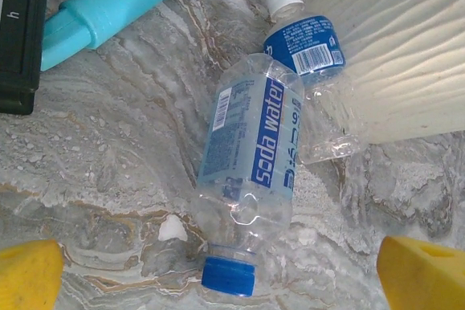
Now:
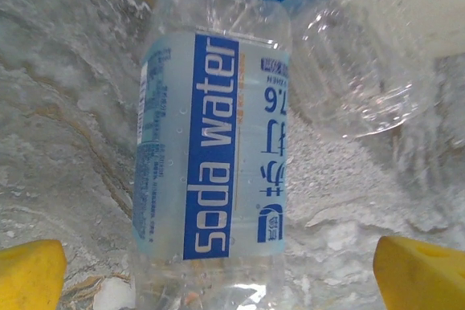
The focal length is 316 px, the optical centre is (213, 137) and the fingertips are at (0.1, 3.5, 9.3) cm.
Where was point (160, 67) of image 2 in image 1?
[246, 87]
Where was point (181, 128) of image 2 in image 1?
[256, 117]
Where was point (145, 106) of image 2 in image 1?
[230, 107]
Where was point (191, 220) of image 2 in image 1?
[256, 162]
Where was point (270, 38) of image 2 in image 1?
[296, 90]
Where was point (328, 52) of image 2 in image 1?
[319, 108]
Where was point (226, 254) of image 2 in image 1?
[269, 186]
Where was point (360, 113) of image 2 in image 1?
[331, 144]
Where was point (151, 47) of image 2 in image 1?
[234, 81]
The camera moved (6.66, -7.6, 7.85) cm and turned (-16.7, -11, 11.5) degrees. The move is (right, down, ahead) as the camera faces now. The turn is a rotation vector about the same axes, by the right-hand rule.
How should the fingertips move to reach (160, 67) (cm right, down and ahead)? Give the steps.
In image 1: (246, 87)
Lens distortion: small
Corrected for the turn = (246, 87) rotated by (16.7, 11, -11.5) degrees = (294, -32)
Disparity in x = 294 - 160 = 134 px
Pixels from centre = 294 - 213 = 81 px
Depth = (focal length · move right - pixels from centre · move ahead) / disparity = (316 · 6.66 - 81 · 7.85) / 134 = (2104.56 - 635.85) / 134 = 1468.71 / 134 = 11.0 cm
Right of the camera = (x - centre x) · depth / focal length = (160 - 213) · 11.0 / 316 = -1.8 cm
Down from the camera = (y - centre y) · depth / focal length = (67 - 137) · 11.0 / 316 = -2.4 cm
Offset = (right, down, depth) - fingertips = (-1.8, -2.4, 11.0) - (0.1, 3.5, 9.3) = (-1.9, -5.9, 1.7) cm
Is that point where the fingertips would close? no
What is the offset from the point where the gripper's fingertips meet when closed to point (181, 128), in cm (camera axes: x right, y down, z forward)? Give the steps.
In image 1: (256, 117)
Lens distortion: small
Corrected for the turn = (256, 117) rotated by (16.7, 11, -11.5) degrees = (310, 1)
Disparity in x = 310 - 181 = 129 px
Pixels from centre = 310 - 213 = 97 px
Depth = (focal length · move right - pixels from centre · move ahead) / disparity = (316 · 6.66 - 97 · 7.85) / 129 = (2104.56 - 761.45) / 129 = 1343.11 / 129 = 10.4 cm
Right of the camera = (x - centre x) · depth / focal length = (181 - 213) · 10.4 / 316 = -1.1 cm
Down from the camera = (y - centre y) · depth / focal length = (128 - 137) · 10.4 / 316 = -0.3 cm
Offset = (right, down, depth) - fingertips = (-1.1, -0.3, 10.4) - (0.1, 3.5, 9.3) = (-1.2, -3.8, 1.1) cm
Is that point where the fingertips would close? no
